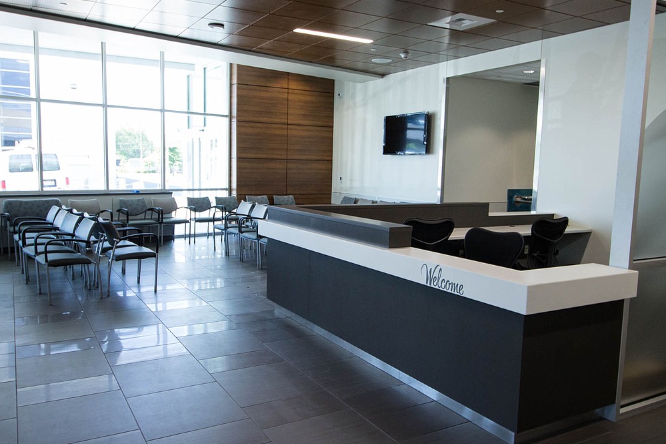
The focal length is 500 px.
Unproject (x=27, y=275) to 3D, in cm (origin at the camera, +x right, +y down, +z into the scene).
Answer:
(-378, 66, 620)

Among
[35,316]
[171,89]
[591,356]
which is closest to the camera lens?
[591,356]

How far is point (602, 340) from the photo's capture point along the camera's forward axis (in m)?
2.97

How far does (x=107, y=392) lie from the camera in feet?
10.7

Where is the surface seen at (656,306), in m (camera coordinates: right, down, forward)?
(2.14, 0.56, 3.34)

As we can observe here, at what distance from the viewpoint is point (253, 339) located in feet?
14.1

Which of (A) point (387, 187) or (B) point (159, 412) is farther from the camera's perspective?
(A) point (387, 187)

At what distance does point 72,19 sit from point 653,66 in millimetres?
6635

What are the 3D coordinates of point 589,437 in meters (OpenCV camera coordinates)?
(1.44, 1.21, 2.85)

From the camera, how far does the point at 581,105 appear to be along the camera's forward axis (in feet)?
20.8

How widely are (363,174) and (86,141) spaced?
17.7 feet

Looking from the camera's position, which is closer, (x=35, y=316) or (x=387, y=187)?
(x=35, y=316)

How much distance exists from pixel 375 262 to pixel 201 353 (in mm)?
1590

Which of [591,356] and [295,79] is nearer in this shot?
[591,356]

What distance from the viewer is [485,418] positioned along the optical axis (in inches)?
114

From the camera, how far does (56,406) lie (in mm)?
3069

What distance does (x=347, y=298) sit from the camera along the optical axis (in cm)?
401

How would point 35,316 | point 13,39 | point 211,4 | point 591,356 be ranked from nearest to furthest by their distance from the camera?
point 591,356 → point 35,316 → point 211,4 → point 13,39

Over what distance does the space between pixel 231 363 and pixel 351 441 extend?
135 centimetres

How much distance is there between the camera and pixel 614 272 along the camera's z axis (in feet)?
9.63

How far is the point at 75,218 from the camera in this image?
6223mm

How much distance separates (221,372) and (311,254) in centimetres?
133

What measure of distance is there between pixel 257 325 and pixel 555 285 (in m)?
2.86
